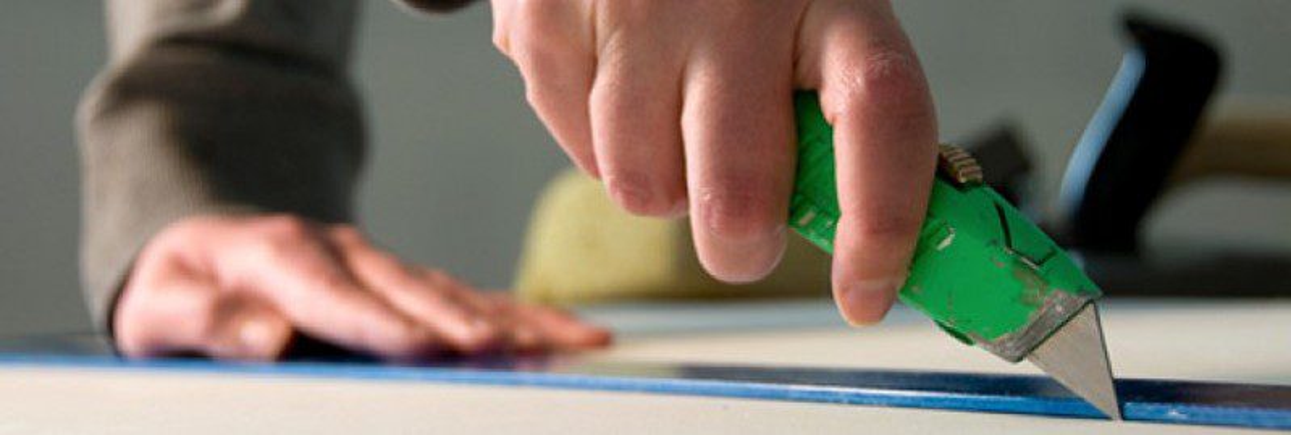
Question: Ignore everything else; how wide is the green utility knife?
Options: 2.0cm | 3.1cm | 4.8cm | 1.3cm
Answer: 3.1cm

